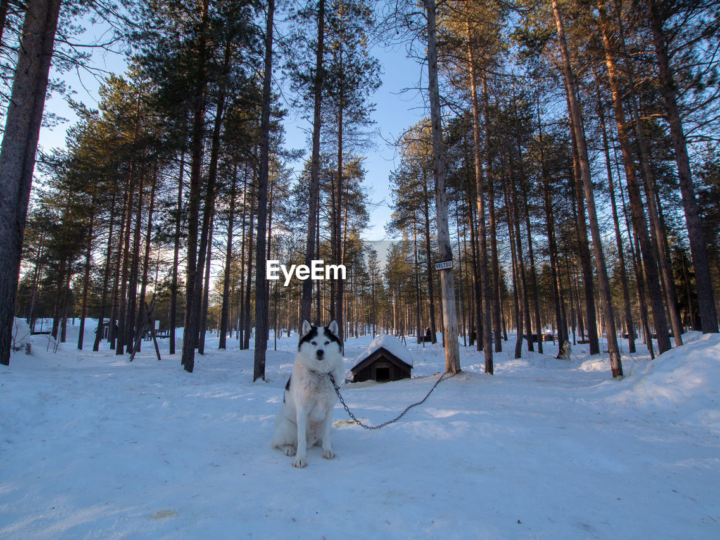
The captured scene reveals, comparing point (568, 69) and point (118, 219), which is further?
point (118, 219)

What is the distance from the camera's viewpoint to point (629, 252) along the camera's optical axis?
19.7 metres

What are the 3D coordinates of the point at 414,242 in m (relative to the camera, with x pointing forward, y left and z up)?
(26.34, -4.71, 2.32)

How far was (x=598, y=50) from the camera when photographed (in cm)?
816

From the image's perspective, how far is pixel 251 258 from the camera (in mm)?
20735

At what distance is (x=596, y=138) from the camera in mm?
12184

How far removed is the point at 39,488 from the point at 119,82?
69.9ft

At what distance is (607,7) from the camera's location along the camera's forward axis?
32.7 ft

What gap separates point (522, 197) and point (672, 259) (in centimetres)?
1443

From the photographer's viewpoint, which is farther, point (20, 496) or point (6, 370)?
point (6, 370)

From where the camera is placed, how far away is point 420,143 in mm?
18983

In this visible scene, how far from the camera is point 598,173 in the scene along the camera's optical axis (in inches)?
456

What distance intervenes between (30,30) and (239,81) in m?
4.79

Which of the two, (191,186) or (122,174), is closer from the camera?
(191,186)

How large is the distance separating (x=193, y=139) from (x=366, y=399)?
11697 millimetres

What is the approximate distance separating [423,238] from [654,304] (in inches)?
698

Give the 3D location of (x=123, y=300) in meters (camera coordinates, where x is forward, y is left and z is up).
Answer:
(18.06, 13.55, -1.76)

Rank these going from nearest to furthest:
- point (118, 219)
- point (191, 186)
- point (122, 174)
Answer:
point (191, 186)
point (122, 174)
point (118, 219)

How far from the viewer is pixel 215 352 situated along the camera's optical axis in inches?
755

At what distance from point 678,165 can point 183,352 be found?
17.6 meters

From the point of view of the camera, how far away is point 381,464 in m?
3.07

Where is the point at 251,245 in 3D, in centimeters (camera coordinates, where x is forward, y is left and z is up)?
(2047, 713, 157)

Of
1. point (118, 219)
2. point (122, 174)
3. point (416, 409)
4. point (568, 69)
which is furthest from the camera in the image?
point (118, 219)
